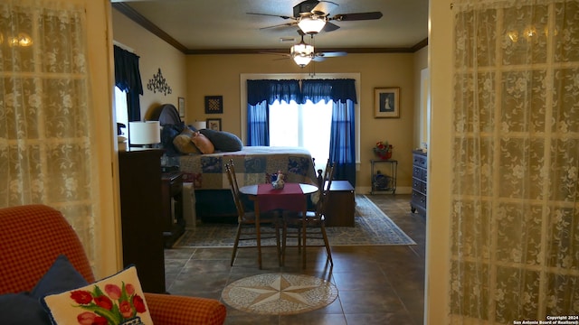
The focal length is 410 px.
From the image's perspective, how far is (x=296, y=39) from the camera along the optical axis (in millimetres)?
6539

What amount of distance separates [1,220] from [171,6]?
3.78 metres

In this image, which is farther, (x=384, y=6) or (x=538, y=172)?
(x=384, y=6)

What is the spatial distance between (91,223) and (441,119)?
6.66 feet

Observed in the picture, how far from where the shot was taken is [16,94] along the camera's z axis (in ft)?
7.00

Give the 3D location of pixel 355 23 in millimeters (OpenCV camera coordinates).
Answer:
(911, -1940, 5723)

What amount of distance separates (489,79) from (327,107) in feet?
18.7

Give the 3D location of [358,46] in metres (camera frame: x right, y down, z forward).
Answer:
(1.26, -2.11, 7.50)

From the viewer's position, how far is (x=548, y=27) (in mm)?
2020

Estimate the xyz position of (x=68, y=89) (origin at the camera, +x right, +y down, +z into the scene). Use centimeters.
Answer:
(-119, -39, 223)

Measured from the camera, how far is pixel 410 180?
306 inches

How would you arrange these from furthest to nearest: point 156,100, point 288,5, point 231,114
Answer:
1. point 231,114
2. point 156,100
3. point 288,5

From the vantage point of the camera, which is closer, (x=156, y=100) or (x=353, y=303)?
(x=353, y=303)

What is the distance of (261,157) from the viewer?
5320mm

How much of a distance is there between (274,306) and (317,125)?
5.18 metres

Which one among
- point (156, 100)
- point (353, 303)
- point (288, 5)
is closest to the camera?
point (353, 303)

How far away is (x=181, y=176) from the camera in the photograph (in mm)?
5016

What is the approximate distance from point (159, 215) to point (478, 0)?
2439 mm

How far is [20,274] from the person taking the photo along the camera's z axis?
1.55 meters

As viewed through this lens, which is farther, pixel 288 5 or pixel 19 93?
pixel 288 5

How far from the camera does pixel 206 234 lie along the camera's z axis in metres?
4.97

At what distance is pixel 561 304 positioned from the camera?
6.91 feet

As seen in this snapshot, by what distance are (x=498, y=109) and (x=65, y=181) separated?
7.67 ft
